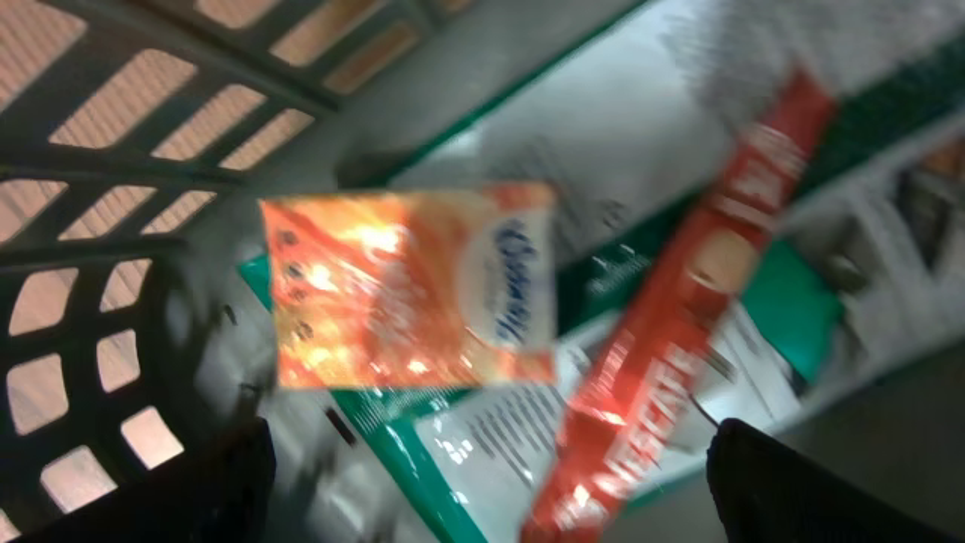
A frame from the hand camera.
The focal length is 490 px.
the orange Kleenex tissue pack at (413, 294) breadth: 5 centimeters.
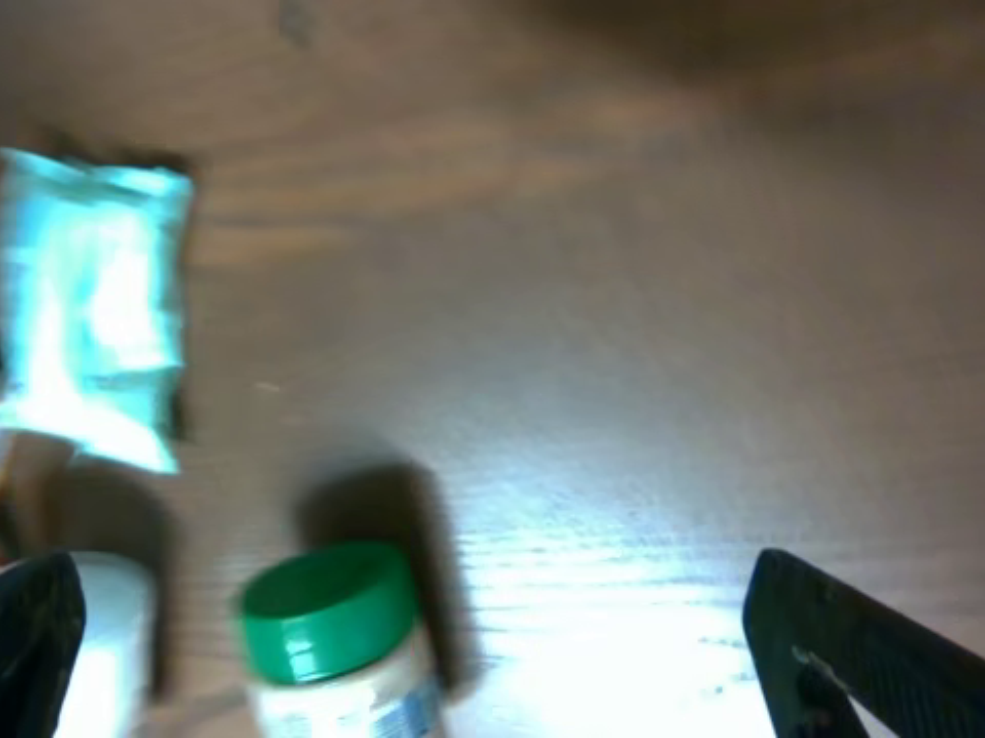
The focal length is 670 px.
the green lid at (325, 618) breadth: 6 centimeters.
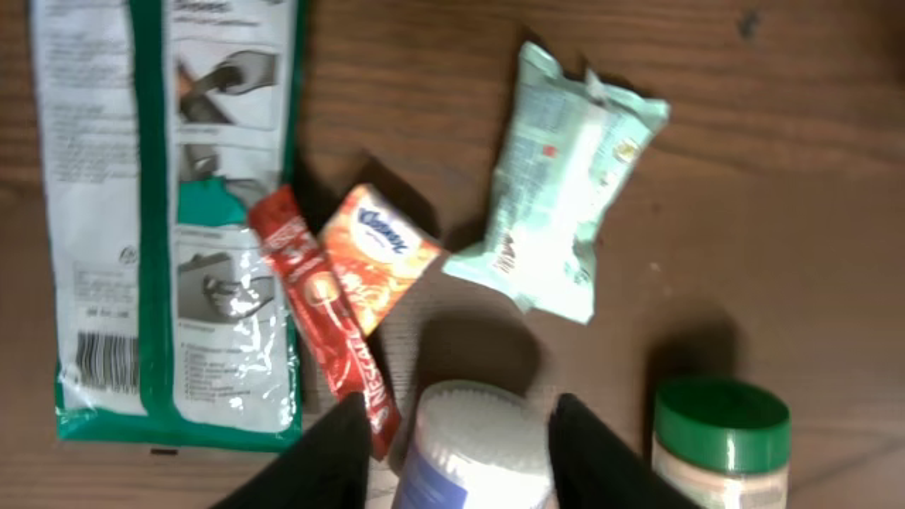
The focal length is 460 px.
the orange Kleenex packet at (382, 252) breadth: 5 centimeters.
